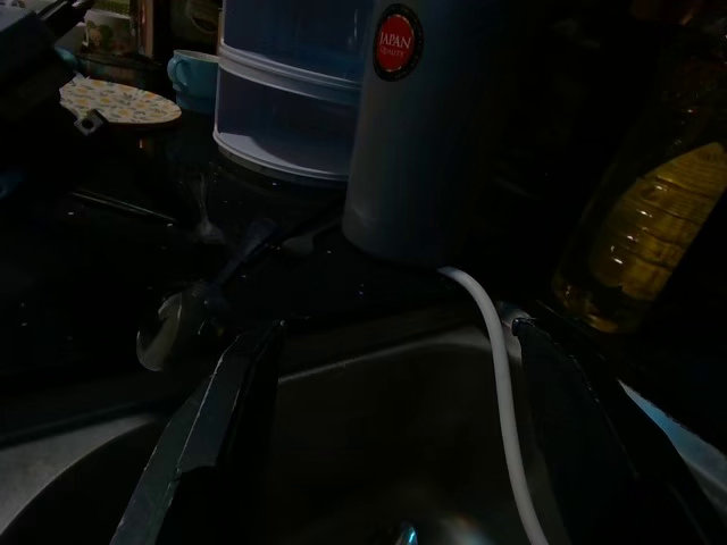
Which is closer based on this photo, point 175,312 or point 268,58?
point 175,312

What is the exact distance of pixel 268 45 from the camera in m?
0.48

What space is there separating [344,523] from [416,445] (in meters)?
0.09

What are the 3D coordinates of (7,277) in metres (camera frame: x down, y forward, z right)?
(0.009, 0.254, -0.201)

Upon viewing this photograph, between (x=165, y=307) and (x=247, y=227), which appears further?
(x=247, y=227)

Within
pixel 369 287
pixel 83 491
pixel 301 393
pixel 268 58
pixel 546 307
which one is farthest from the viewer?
pixel 268 58

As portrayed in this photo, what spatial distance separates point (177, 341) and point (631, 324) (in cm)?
33.3

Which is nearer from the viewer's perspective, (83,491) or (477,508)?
(83,491)

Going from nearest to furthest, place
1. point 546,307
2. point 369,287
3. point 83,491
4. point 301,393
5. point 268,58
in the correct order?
point 83,491
point 301,393
point 369,287
point 546,307
point 268,58

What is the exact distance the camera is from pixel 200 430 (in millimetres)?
70

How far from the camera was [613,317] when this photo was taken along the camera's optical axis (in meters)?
0.36

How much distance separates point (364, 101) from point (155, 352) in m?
0.24

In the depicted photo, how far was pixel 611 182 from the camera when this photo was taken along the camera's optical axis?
1.216 ft

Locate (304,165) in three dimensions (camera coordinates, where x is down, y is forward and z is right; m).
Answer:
(-0.105, 0.494, -0.065)

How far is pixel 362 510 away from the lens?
0.38 metres

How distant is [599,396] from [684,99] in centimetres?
33.9

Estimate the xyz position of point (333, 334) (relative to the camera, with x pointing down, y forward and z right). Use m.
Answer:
(0.048, 0.304, -0.021)

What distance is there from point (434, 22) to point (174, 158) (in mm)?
321

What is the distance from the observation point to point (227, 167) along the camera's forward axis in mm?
500

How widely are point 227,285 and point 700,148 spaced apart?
340 mm

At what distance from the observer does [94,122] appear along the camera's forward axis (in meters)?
0.25

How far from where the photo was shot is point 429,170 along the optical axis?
337 mm

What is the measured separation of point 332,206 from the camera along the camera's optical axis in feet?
1.50
